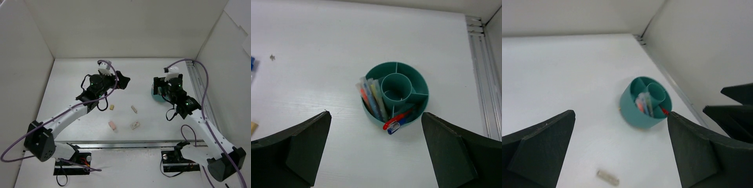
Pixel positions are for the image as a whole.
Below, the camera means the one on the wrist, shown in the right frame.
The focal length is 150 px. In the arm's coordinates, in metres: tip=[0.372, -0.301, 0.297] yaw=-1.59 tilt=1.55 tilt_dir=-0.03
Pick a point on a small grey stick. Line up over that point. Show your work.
Small grey stick: pixel (607, 177)
Going straight down, the gripper lands at: (570, 171)
Offset right in the image ≈ 0.091 m
Offset up in the image ≈ -0.004 m
Image right, in the arm's axes = (cos(yaw), sin(yaw)) = (cos(-1.59), sin(-1.59)) = (-0.019, -1.000)
Image up, in the arm's axes = (-sin(yaw), cos(yaw)) = (1.000, -0.019)
Move = offset right × image right + offset up × image up = 0.091 × (-0.019, -1.000) + (-0.004) × (1.000, -0.019) = (-0.006, -0.091) m
New position = tip + move = (0.372, -0.301) + (-0.006, -0.091) = (0.366, -0.392) m
Length of the move = √((-0.006)² + (-0.091)²) = 0.091 m
Lined up before moving (within 0.02 m)? 0.091 ≥ 0.02, so no
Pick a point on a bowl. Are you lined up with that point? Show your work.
Bowl: pixel (637, 106)
Going straight down, the gripper lands at: (570, 171)
Offset right in the image ≈ 0.124 m
Offset up in the image ≈ 0.155 m
Image right, in the arm's axes = (cos(yaw), sin(yaw)) = (cos(-1.59), sin(-1.59)) = (-0.019, -1.000)
Image up, in the arm's axes = (-sin(yaw), cos(yaw)) = (1.000, -0.019)
Move = offset right × image right + offset up × image up = 0.124 × (-0.019, -1.000) + 0.155 × (1.000, -0.019) = (0.153, -0.127) m
New position = tip + move = (0.372, -0.301) + (0.153, -0.127) = (0.525, -0.428) m
Length of the move = √(0.153² + (-0.127)²) = 0.199 m
Lined up (within 0.02 m)? 0.199 ≥ 0.02, so no
